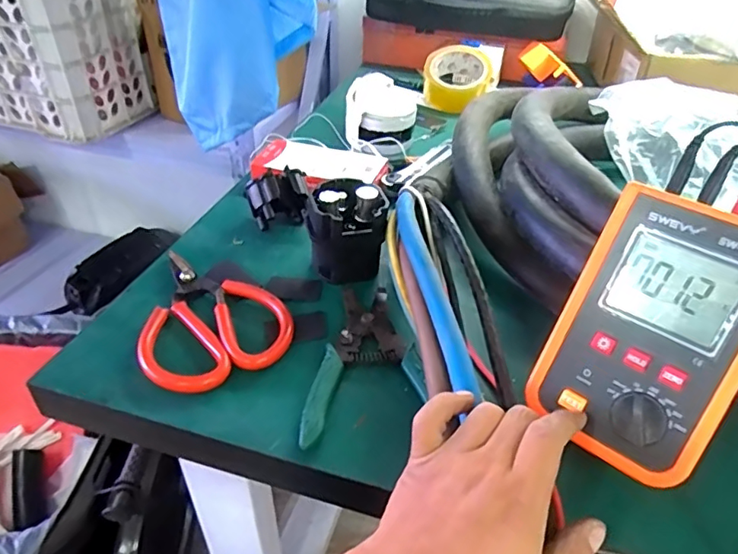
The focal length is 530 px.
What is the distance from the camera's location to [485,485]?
27.2cm

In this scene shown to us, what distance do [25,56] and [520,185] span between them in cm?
85.9

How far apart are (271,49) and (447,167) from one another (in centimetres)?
32.0

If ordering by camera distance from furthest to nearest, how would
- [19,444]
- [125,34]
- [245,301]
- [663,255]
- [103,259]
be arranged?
[103,259]
[125,34]
[19,444]
[245,301]
[663,255]

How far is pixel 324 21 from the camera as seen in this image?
1.134 metres

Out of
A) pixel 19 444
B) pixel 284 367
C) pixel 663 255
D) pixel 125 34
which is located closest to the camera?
pixel 663 255

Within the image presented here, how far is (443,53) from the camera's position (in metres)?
0.859

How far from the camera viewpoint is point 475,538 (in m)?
0.260

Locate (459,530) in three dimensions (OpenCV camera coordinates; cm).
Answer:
(4.5, 12.5, 26.4)

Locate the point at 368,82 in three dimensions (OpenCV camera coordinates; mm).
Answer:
(-1, -277, 760)

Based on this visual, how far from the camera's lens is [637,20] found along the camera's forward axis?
841mm

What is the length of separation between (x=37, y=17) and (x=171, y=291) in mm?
666

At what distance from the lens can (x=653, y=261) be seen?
1.020 ft

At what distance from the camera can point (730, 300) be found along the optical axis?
0.290m

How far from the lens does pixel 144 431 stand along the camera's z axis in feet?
1.261

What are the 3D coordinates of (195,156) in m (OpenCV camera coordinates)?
(-0.398, -0.276, 1.220)

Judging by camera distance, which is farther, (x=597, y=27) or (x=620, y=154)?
(x=597, y=27)

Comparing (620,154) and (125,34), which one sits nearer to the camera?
(620,154)

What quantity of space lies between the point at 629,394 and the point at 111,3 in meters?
1.015

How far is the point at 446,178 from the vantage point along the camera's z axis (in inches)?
22.85

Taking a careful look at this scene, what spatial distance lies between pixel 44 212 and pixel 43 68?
1151 millimetres

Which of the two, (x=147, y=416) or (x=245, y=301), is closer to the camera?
(x=147, y=416)

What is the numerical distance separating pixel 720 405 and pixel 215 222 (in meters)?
0.480
